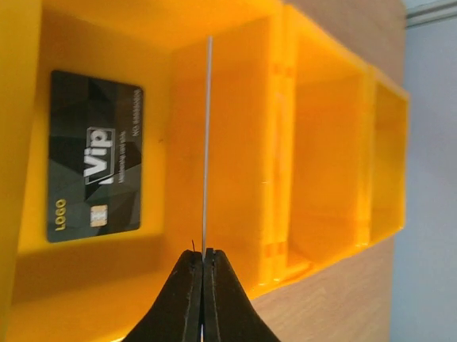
the black card max extent: 84 millimetres
the black card_width: 51 millimetres
